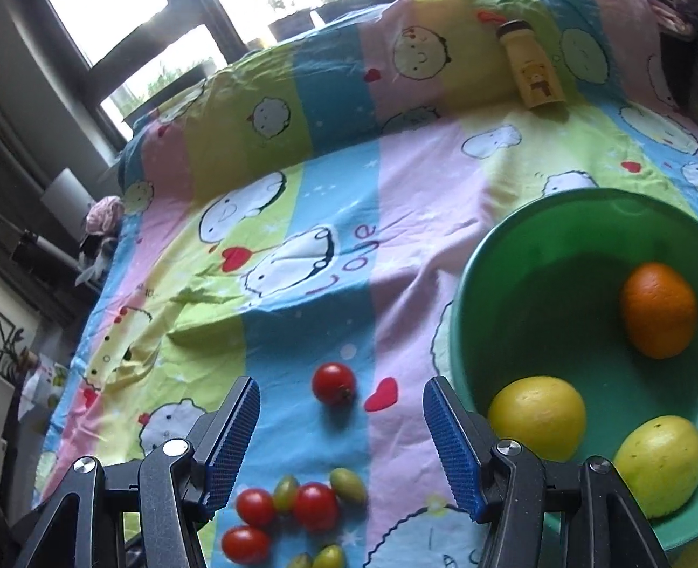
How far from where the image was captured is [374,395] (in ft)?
0.704

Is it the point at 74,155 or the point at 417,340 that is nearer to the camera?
the point at 417,340

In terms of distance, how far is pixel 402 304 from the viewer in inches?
9.34

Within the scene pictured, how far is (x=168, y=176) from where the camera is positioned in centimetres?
57.4

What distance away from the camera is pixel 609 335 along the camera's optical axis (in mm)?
172

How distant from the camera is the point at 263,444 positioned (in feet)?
0.745

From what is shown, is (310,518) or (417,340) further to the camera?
(417,340)

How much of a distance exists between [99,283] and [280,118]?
555 millimetres

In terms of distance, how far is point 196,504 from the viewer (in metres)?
0.059

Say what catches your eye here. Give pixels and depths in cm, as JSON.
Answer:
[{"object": "yellow bottle", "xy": [533, 64], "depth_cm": 33.8}, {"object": "green bowl", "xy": [549, 229], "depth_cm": 18.6}]

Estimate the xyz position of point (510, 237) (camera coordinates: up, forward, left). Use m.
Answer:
(0.028, 0.177, -0.094)

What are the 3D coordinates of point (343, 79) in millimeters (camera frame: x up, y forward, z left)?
(329, 463, 8)

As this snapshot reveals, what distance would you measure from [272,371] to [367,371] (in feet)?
0.280

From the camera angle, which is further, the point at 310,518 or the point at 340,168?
the point at 340,168

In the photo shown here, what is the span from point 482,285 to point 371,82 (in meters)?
0.429

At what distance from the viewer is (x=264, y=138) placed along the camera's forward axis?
536 millimetres

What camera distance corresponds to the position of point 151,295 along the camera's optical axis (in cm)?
43.2

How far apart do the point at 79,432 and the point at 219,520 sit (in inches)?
10.77
